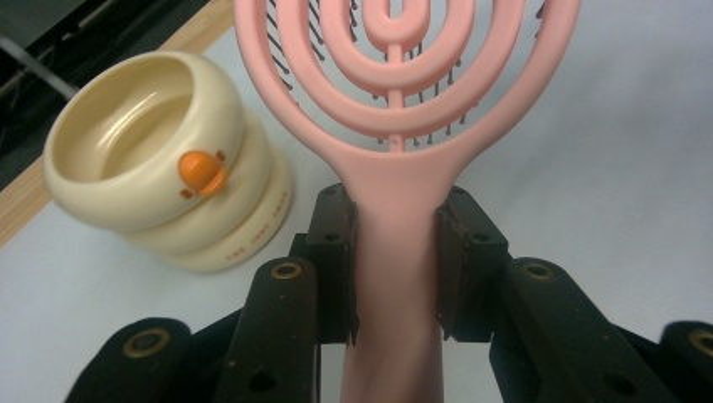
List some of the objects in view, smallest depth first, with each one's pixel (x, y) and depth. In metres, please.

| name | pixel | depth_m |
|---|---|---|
| cream ceramic cup | [222, 212] | 0.188 |
| cream ceramic cup | [142, 143] | 0.210 |
| cream ceramic cup | [268, 215] | 0.219 |

